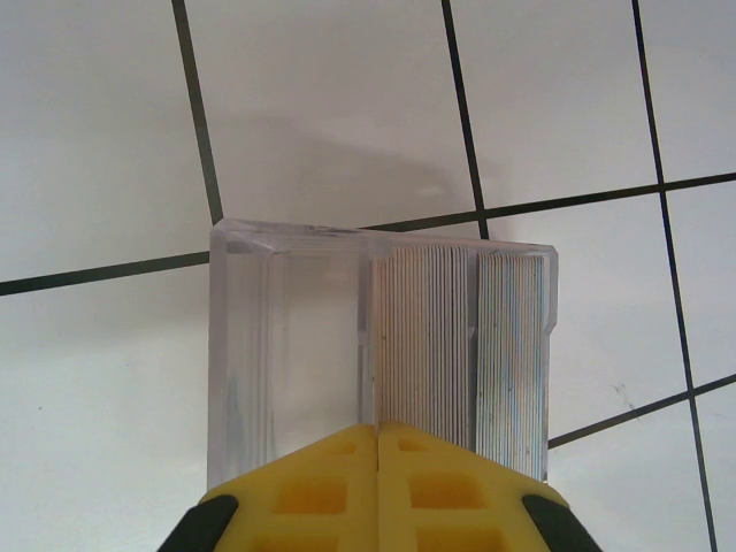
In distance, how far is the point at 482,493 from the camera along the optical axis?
0.065 metres

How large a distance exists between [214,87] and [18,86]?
0.182ft

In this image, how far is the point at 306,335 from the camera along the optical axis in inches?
6.19

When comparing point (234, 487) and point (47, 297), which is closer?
point (234, 487)

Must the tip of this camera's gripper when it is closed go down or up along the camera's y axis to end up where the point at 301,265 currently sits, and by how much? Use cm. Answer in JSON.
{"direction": "up", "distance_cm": 4.0}

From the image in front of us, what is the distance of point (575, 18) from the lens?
0.198m

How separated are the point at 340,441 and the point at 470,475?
0.024 m

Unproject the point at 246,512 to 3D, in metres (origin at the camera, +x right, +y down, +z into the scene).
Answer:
(-0.016, 0.031, 0.060)

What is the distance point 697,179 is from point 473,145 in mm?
126

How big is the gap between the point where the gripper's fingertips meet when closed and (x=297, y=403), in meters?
0.068

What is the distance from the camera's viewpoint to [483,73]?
183 mm

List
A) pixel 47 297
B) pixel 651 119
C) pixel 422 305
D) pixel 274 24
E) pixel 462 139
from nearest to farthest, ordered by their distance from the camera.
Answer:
1. pixel 422 305
2. pixel 47 297
3. pixel 274 24
4. pixel 462 139
5. pixel 651 119

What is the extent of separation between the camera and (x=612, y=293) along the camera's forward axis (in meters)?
0.203

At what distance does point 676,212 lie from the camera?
0.216m

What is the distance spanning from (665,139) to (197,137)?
20.9 cm

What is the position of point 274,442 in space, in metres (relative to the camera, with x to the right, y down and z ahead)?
(-0.032, 0.054, 0.153)

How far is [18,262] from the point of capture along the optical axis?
133 millimetres

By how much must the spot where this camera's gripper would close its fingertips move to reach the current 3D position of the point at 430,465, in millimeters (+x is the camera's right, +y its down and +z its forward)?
(8, -5, -21)

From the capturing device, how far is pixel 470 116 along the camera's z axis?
0.181 metres

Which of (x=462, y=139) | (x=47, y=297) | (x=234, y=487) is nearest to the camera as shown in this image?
(x=234, y=487)

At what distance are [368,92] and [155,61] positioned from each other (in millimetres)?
72

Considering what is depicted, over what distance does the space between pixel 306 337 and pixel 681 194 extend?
193 millimetres

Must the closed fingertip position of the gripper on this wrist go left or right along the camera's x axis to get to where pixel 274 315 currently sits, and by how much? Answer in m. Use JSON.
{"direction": "left", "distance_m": 0.034}

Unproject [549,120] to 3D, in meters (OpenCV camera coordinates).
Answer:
(0.078, -0.069, 0.193)

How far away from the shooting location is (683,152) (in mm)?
218

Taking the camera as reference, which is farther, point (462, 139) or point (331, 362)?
point (462, 139)

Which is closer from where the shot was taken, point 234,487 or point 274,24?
point 234,487
